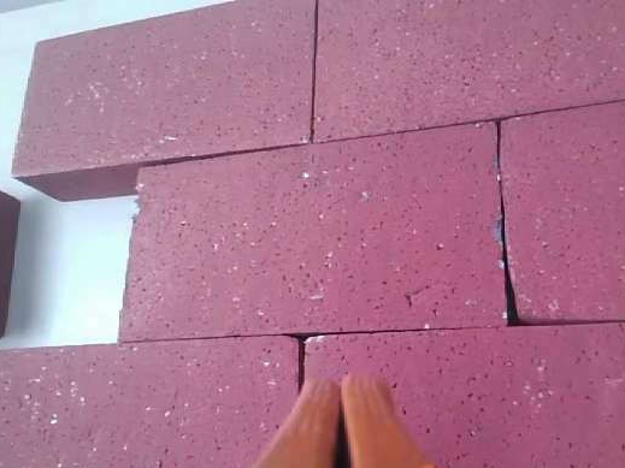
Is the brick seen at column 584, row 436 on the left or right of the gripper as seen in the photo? Right
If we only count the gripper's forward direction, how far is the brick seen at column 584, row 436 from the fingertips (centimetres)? 13.2cm
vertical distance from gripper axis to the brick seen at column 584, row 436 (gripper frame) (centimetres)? 10.2cm down
